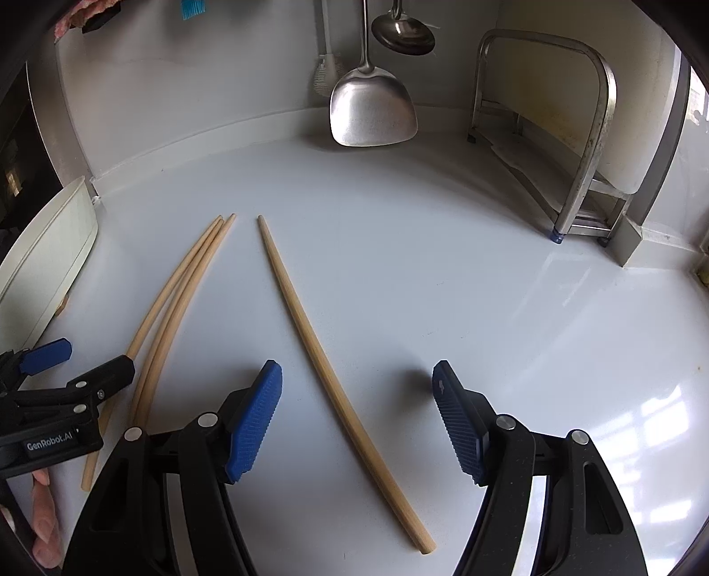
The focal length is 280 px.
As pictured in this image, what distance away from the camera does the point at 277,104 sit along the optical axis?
0.30 meters

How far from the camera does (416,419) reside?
0.354 ft

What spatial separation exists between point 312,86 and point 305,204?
210 mm

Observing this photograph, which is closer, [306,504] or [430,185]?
[306,504]

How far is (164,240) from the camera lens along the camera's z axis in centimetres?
20.4

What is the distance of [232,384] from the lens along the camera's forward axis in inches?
4.78

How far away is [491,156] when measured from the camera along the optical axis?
11.14 inches

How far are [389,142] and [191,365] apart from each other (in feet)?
0.91

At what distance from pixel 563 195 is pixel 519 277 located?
117 mm

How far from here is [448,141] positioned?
0.31 metres

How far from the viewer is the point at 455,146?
0.30m

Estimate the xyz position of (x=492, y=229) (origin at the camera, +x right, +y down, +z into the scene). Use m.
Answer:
(0.105, -0.046, 0.188)

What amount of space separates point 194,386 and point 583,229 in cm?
29.6

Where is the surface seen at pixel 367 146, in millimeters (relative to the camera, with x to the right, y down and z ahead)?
(15, -165, 291)

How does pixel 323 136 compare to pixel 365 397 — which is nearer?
pixel 365 397

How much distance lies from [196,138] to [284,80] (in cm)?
15.5

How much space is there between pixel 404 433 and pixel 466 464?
0.130ft

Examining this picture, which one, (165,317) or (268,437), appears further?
(165,317)

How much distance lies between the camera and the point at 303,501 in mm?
86

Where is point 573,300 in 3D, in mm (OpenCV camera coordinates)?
(148, 6, 142)

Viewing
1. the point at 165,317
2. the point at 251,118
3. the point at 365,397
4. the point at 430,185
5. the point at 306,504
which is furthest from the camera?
the point at 251,118

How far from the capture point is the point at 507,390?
0.367 feet

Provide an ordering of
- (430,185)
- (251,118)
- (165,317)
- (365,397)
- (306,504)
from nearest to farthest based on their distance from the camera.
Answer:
(306,504) → (365,397) → (165,317) → (430,185) → (251,118)
